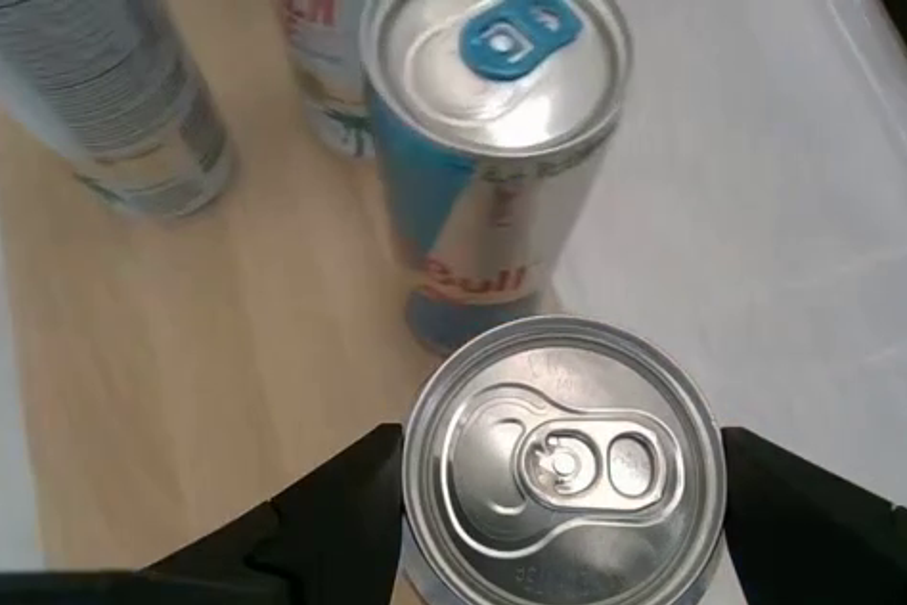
Trading the positions of the can near <567, 471> and the silver canned beverage near <87, 67>, which of them, the can near <567, 471> or the silver canned beverage near <87, 67>, moves to the left?
the can
If the image is covered over from the top downward, is the can near <567, 471> hidden before the silver canned beverage near <87, 67>?
no
If this photo were rotated 90 degrees counterclockwise, would the silver canned beverage near <87, 67> be above or below the can near <567, 471>?
below
